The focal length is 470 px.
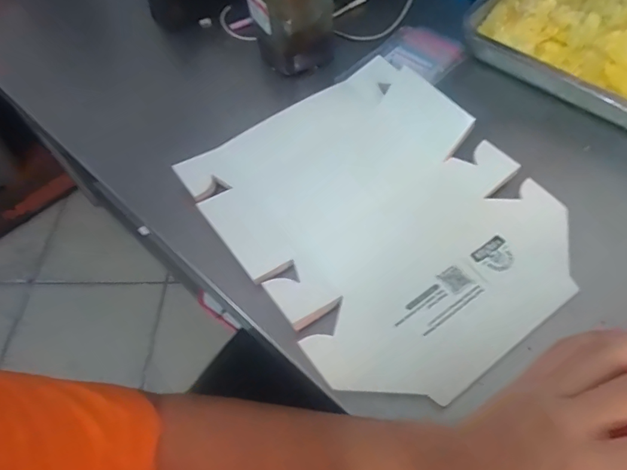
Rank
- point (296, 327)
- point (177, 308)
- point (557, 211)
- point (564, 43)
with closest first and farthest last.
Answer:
1. point (296, 327)
2. point (557, 211)
3. point (564, 43)
4. point (177, 308)

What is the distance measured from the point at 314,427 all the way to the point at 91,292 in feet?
3.89

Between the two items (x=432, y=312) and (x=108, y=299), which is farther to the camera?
(x=108, y=299)

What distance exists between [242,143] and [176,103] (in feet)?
3.42

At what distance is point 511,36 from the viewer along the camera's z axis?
0.55m

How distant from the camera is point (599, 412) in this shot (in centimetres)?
24.6

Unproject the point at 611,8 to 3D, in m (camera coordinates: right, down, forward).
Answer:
(0.352, -0.268, 0.531)

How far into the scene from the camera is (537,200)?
0.45 m

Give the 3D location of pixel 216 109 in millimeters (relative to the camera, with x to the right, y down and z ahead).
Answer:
(-289, -377, 1438)

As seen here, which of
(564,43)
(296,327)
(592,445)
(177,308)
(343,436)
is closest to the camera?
(592,445)

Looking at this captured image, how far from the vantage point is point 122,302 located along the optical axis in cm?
134.4

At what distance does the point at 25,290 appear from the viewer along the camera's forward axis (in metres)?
1.37

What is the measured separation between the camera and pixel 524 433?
0.27 meters

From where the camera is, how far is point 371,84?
53.9cm

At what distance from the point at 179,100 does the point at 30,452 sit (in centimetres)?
129.8

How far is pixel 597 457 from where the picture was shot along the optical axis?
0.24 m

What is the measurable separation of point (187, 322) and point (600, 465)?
0.97m

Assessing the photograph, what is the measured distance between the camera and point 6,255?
1.41m

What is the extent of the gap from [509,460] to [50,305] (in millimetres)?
1372

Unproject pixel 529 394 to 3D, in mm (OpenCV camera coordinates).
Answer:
(134, 99, 284)

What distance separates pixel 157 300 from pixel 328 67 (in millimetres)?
939

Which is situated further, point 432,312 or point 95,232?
point 95,232

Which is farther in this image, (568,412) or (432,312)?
(432,312)
